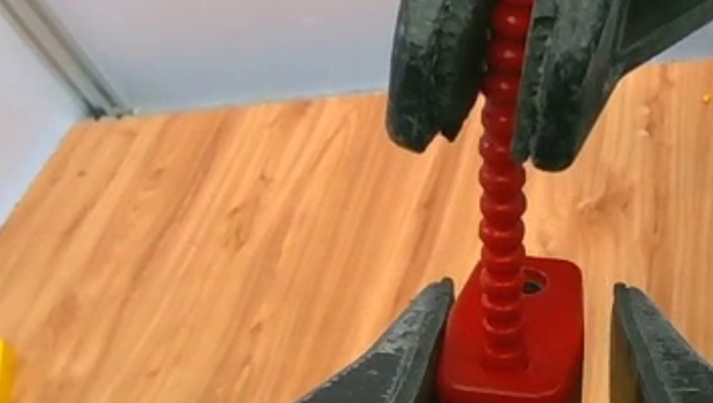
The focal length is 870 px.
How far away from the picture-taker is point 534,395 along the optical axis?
0.339 ft

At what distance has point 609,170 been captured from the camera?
64.7 centimetres

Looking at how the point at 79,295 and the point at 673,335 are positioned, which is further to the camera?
the point at 79,295

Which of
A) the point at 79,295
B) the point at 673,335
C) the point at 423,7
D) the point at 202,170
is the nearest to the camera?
the point at 423,7

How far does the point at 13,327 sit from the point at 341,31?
38.7 cm

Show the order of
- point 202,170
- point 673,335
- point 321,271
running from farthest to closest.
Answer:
point 202,170 > point 321,271 > point 673,335

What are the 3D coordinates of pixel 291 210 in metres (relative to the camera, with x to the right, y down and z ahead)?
(-0.051, 0.008, 0.763)

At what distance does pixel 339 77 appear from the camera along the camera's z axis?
3.008 feet

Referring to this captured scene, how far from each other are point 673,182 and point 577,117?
1.892ft

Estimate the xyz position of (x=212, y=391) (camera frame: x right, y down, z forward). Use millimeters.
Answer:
(-99, 136, 658)

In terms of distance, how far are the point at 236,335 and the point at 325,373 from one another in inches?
3.63

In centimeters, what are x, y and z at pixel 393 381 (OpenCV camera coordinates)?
(0.4, 2.0, 10.0)

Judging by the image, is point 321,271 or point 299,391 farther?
point 321,271

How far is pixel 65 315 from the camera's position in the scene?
30.88 inches

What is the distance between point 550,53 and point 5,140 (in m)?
0.948

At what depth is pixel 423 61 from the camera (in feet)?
0.251

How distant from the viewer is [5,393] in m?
0.732

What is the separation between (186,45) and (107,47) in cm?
9.3

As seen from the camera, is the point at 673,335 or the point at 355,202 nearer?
the point at 673,335

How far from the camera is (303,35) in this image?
88.7 cm

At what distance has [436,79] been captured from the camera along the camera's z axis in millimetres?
77

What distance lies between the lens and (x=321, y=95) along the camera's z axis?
946 mm
